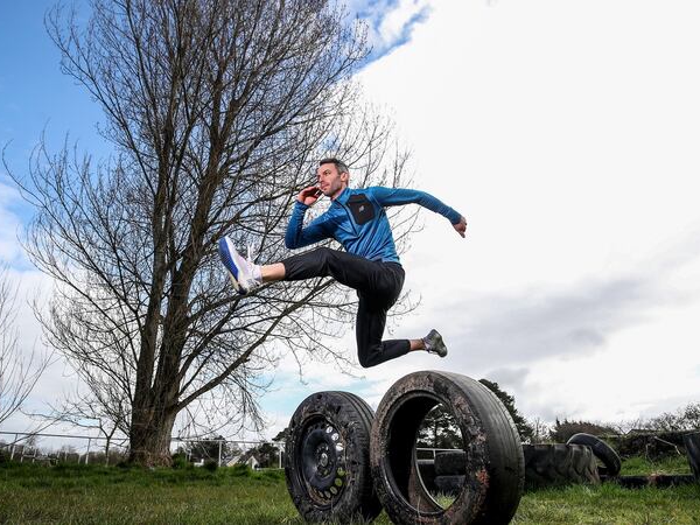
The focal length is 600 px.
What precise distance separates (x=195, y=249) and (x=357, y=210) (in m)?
8.22

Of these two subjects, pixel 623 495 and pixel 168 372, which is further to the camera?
pixel 168 372

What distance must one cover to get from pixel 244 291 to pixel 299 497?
148cm

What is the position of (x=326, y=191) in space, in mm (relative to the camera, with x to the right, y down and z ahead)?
(-167, -487, 4114)

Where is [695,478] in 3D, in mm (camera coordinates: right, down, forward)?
(3350, 2100, 5967)

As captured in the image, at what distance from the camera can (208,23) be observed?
40.9 ft

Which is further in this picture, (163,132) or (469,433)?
(163,132)

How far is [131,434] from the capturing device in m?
11.5

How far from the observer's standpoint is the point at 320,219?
417 cm

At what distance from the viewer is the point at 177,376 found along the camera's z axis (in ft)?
38.7

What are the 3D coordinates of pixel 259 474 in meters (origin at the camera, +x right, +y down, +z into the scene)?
(-1.84, 4.30, 12.07)

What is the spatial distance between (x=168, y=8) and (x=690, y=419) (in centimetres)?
1801

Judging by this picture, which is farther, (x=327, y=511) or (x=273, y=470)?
(x=273, y=470)

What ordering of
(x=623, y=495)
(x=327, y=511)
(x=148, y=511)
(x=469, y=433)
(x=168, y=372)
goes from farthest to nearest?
(x=168, y=372) → (x=623, y=495) → (x=148, y=511) → (x=327, y=511) → (x=469, y=433)

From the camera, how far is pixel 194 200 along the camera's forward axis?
1234 centimetres

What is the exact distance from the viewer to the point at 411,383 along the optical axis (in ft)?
10.9

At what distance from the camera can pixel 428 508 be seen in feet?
11.0

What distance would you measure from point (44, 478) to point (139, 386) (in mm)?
2754

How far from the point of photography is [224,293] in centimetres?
1185

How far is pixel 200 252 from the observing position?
1169 cm

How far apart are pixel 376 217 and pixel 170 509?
9.27 feet

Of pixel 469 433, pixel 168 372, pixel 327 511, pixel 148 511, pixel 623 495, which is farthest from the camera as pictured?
pixel 168 372

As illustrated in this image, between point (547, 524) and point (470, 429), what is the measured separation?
5.09 ft
